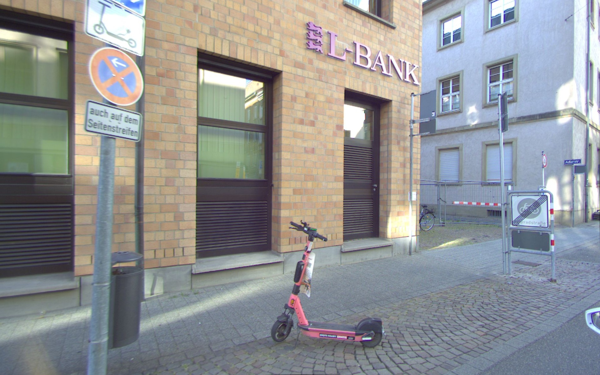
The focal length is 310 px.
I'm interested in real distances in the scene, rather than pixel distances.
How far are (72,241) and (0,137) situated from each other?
1.66 meters

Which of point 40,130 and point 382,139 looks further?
point 382,139

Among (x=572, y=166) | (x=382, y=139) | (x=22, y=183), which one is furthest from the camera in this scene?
(x=572, y=166)

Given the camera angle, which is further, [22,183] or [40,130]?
[40,130]

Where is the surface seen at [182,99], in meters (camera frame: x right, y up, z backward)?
(-1.77, 1.28, -4.55)

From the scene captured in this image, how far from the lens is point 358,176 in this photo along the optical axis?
23.9 ft

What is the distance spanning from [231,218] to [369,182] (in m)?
3.51

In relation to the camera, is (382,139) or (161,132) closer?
(161,132)

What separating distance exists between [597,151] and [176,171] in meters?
24.8

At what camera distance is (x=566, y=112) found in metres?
14.4

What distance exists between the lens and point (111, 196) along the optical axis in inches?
163

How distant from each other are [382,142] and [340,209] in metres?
1.91

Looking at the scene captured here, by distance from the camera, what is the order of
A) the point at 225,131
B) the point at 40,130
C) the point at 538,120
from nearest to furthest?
1. the point at 40,130
2. the point at 225,131
3. the point at 538,120

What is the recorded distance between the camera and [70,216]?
12.8 feet

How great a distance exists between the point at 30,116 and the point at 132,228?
2044 millimetres

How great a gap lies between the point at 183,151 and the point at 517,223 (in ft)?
20.5

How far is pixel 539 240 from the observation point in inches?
385

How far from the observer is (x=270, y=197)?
5.70m

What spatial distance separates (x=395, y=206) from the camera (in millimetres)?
7430

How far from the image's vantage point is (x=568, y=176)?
1425cm

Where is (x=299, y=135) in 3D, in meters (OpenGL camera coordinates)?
(-0.05, 0.98, -5.75)

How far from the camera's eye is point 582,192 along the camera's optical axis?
15.9 meters

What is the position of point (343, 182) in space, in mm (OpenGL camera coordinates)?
(919, 144, -6792)
